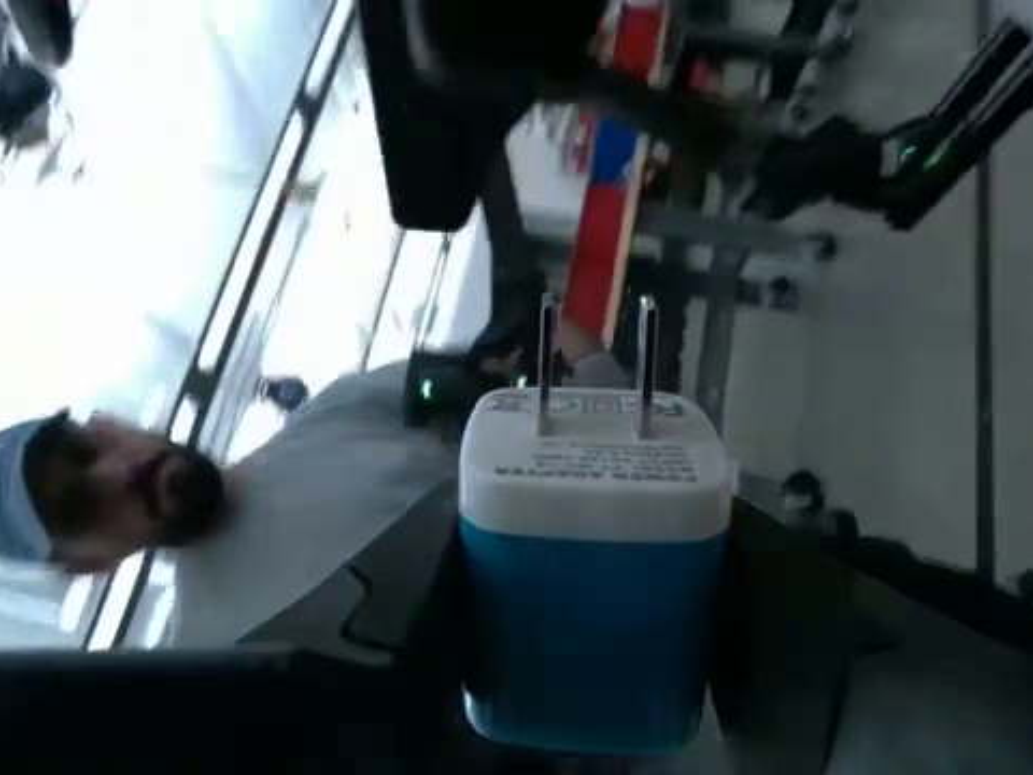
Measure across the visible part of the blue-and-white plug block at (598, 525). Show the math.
Real size ≈ 3.0 cm
Opposite edges: (462, 519), (727, 531)
Apparent size = √((727 - 462)² + (531 - 519)²) = 265 px
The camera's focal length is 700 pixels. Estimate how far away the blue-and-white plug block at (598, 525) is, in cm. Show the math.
Distance from the camera = focal length · real size / apparent size = 700 · 3.0 / 265 = 7.9 cm
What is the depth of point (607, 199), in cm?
331.7
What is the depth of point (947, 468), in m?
1.878
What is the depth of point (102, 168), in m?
2.723
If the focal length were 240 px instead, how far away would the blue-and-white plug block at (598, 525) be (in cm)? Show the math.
Distance from the camera = focal length · real size / apparent size = 240 · 3.0 / 265 = 2.7 cm
